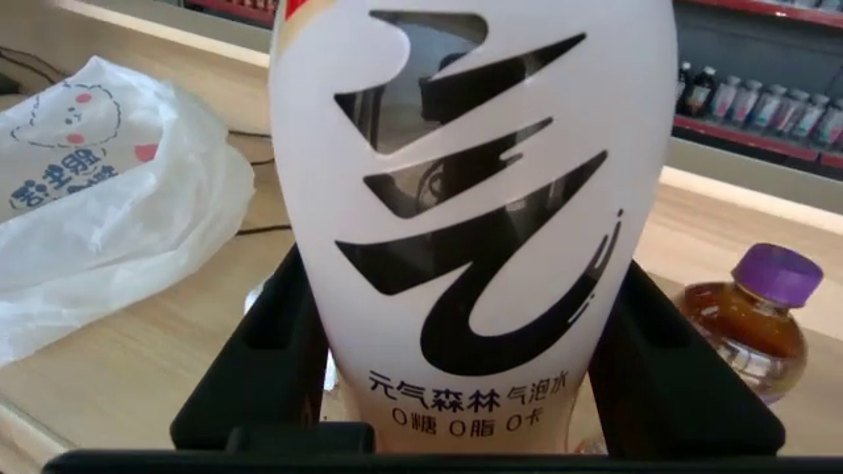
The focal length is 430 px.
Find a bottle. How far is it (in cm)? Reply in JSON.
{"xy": [431, 225], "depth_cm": 6.3}
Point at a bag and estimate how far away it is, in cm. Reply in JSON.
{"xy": [156, 169], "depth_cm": 33.1}
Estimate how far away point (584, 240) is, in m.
0.07
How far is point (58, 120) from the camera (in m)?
0.41
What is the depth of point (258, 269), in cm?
43.2
